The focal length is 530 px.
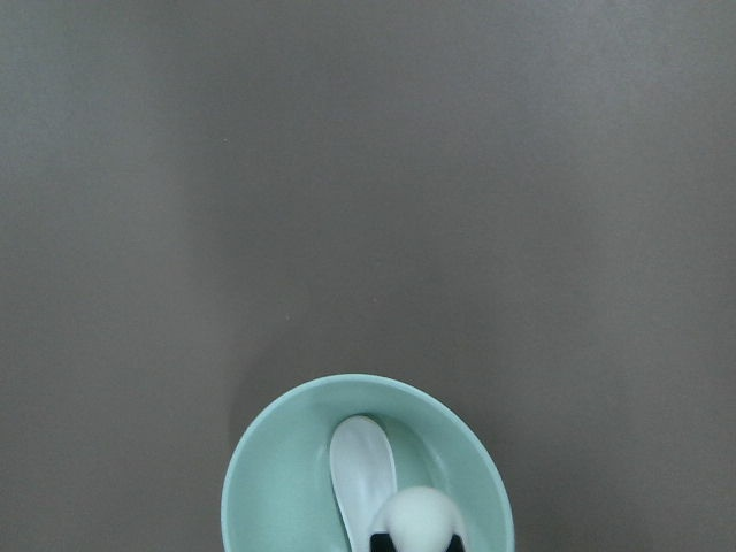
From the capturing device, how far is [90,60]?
34.6 centimetres

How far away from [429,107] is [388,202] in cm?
5.7

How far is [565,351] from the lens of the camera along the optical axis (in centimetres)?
26.8

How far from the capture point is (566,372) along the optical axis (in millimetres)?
267

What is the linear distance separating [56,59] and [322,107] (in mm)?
192

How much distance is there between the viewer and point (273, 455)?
259 mm

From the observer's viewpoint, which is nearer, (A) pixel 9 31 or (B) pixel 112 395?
(B) pixel 112 395

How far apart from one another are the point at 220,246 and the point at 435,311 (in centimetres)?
13.2

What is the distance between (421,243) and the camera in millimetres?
288

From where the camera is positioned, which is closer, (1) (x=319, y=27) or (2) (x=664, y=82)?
(2) (x=664, y=82)

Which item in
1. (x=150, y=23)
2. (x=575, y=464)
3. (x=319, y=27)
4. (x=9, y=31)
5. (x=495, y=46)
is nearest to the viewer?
(x=575, y=464)

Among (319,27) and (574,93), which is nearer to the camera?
(574,93)

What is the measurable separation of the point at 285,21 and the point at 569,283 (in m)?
0.221

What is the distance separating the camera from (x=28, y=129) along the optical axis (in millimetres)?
354

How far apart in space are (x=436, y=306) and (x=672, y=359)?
116 mm

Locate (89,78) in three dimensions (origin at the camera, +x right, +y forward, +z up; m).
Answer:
(-0.182, 0.345, 0.127)

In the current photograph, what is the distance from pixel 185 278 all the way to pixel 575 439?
23.3cm

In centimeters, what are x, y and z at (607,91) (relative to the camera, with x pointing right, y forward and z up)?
(12.2, 27.1, 9.3)

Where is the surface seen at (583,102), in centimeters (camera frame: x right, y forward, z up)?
(11.0, 27.4, 8.8)

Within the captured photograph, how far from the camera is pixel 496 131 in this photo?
0.283 meters

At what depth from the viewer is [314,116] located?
30.7 centimetres

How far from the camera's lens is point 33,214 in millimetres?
348

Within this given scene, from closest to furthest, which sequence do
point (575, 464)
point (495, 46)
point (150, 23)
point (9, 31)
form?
point (575, 464) → point (495, 46) → point (150, 23) → point (9, 31)
